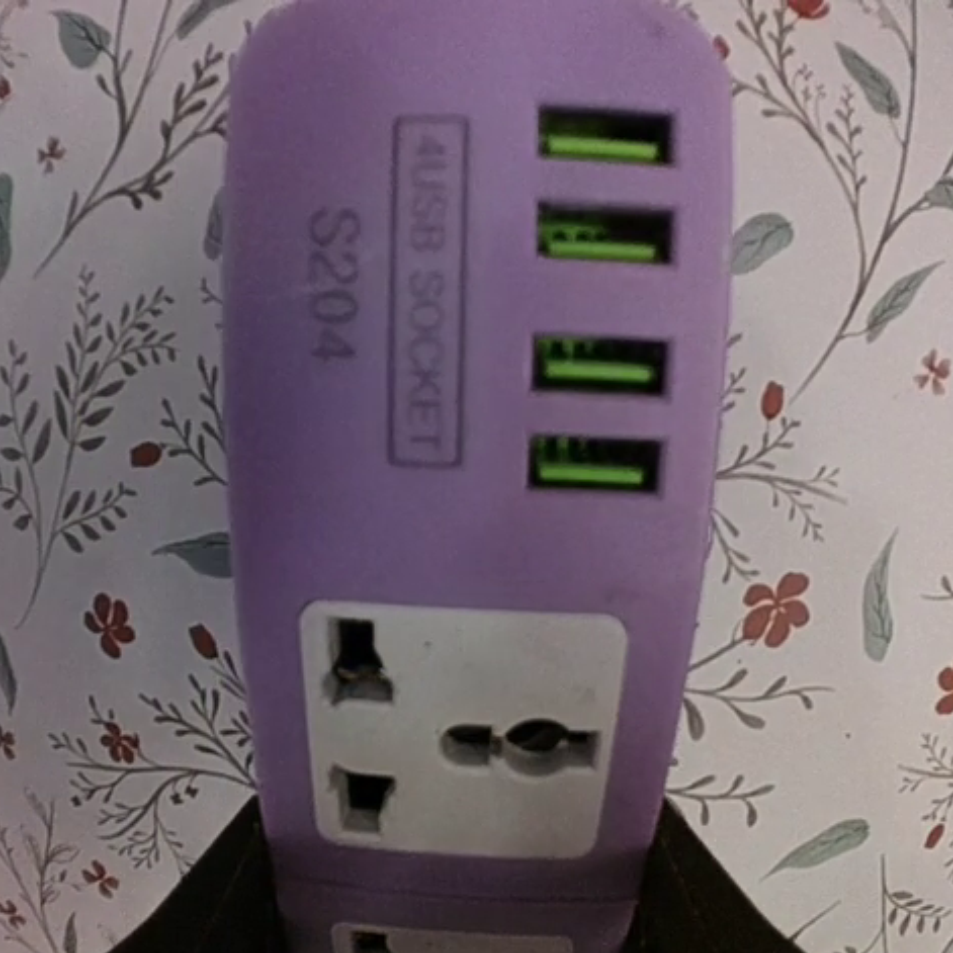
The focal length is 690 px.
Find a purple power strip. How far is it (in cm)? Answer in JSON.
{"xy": [397, 282], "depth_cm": 6.0}
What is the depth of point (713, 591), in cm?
14.9
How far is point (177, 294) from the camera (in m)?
0.157
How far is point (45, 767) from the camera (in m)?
0.176
